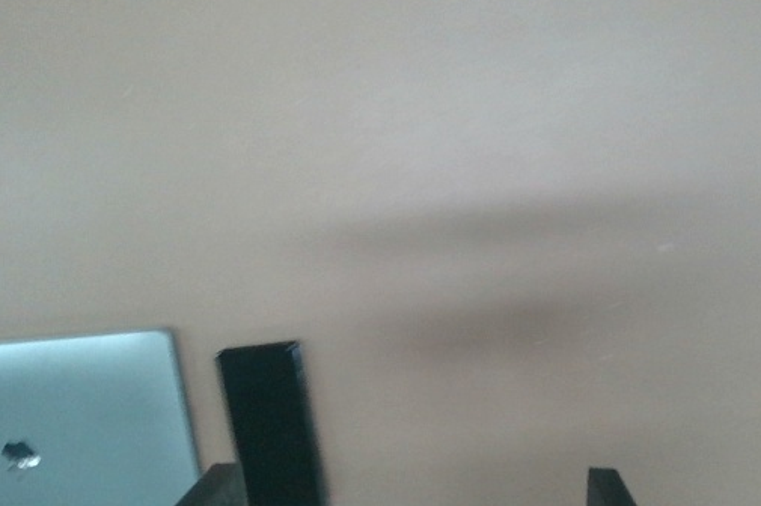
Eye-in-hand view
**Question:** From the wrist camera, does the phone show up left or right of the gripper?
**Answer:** Left.

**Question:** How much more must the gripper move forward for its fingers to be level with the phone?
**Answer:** Approximately 32.9cm.

